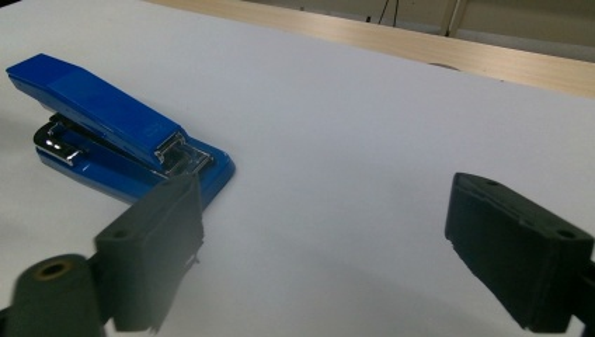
camera-to-stapler at pixel (119, 127) distance: 15.5 cm
camera-to-point (68, 181) distance: 18.8 cm
camera-to-point (329, 143) distance: 19.8 cm
